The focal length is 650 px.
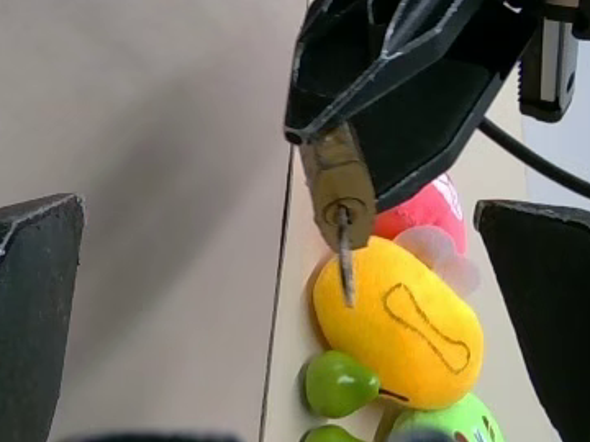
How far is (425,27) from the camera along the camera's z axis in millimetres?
95

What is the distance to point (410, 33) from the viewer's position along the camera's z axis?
9.3 cm

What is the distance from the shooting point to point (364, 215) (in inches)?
4.25

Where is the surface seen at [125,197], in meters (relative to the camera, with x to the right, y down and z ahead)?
(-0.061, -0.009, 0.229)

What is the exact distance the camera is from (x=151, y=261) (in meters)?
0.234

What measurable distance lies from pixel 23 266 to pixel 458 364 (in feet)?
0.901

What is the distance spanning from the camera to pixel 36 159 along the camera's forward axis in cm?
20.0

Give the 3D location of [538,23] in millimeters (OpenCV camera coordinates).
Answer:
(52, -42, 140)

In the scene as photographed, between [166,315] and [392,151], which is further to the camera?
[166,315]

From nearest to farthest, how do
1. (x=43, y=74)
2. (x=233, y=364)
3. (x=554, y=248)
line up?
(x=554, y=248)
(x=43, y=74)
(x=233, y=364)

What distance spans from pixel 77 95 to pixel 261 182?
0.103 m

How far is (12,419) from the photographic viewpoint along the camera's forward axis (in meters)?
0.069

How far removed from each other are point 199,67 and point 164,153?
0.161 ft

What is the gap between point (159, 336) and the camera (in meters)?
0.231

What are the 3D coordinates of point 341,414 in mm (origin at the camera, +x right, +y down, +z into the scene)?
(20, 83, 287)

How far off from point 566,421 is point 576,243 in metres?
0.023

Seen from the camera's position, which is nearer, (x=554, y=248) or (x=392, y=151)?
(x=554, y=248)

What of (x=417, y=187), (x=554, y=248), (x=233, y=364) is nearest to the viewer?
(x=554, y=248)

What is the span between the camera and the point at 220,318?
260 millimetres

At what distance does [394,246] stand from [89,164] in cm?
15.5

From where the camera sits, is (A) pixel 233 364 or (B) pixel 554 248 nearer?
(B) pixel 554 248

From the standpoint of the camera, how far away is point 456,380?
0.320 m

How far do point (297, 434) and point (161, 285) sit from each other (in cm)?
9.8
